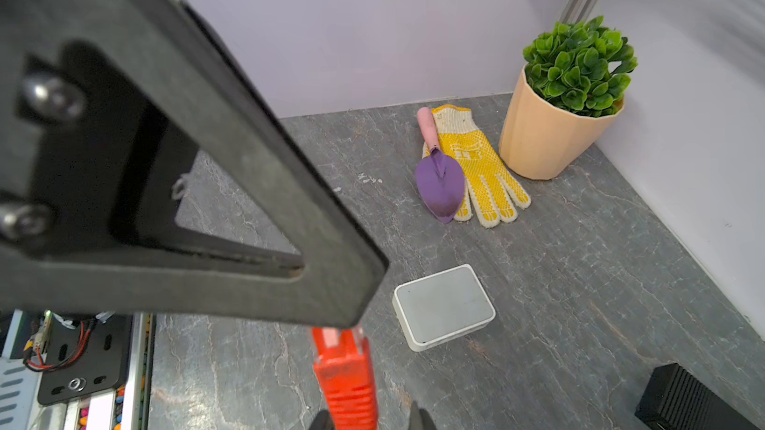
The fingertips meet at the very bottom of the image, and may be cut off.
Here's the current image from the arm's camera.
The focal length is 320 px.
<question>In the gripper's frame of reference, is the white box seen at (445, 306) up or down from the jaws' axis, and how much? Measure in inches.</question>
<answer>down by 5.1 inches</answer>
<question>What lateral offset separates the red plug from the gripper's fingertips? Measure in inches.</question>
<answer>left by 0.2 inches</answer>
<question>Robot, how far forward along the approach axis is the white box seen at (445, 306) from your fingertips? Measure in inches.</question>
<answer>9.1 inches</answer>
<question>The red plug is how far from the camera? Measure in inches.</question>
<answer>3.0 inches</answer>
